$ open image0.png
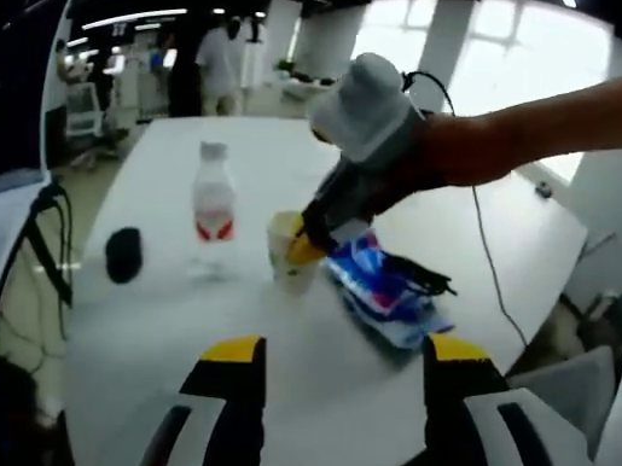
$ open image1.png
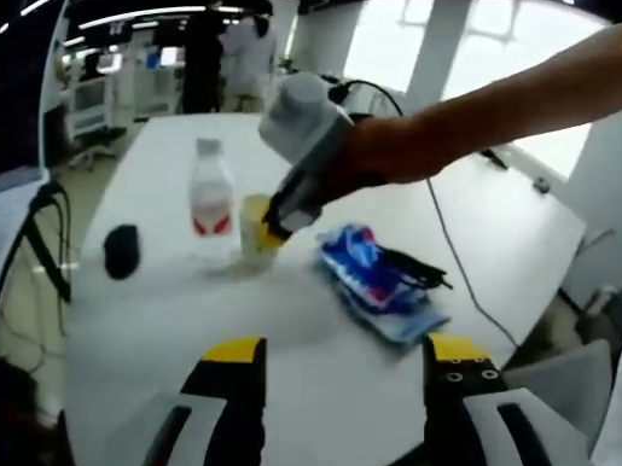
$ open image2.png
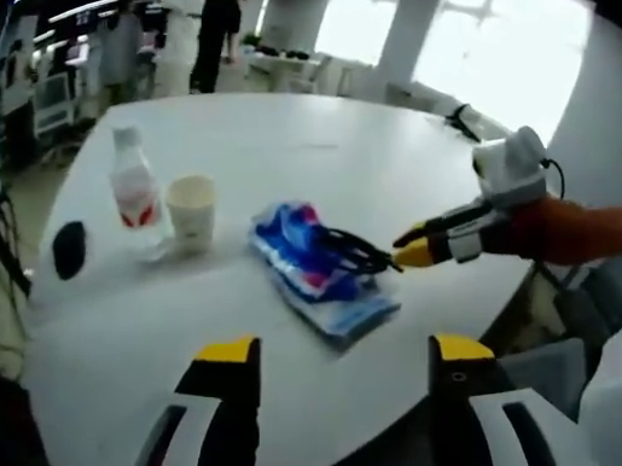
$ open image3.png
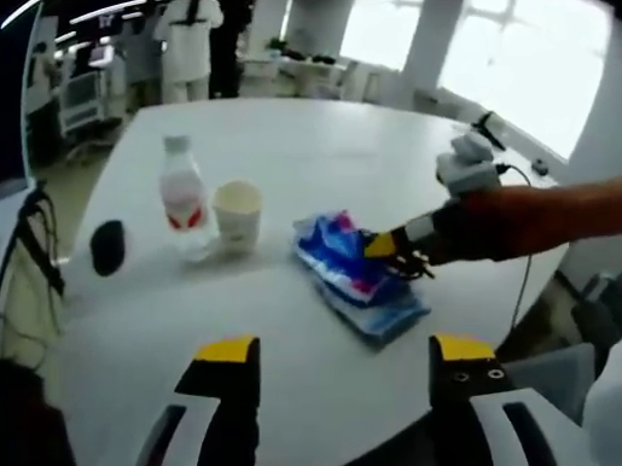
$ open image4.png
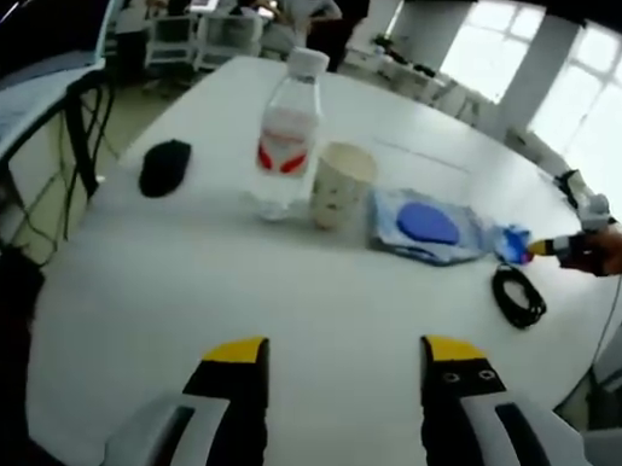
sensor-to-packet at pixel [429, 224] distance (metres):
0.334
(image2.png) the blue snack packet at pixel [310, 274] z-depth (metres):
0.311
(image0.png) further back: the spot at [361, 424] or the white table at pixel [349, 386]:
white table at pixel [349, 386]
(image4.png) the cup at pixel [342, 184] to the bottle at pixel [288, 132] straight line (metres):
0.073
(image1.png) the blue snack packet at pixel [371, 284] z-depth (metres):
0.334
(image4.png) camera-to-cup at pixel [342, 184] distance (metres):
0.241
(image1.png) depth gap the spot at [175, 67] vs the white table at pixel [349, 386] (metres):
2.187
